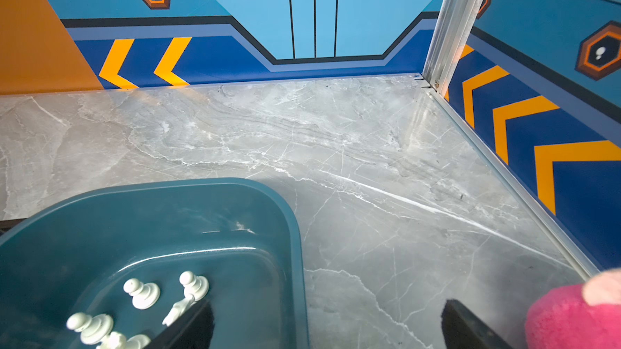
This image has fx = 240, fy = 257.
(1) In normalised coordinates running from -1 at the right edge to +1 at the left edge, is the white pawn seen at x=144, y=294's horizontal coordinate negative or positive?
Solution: positive
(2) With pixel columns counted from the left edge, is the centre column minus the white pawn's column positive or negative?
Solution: positive
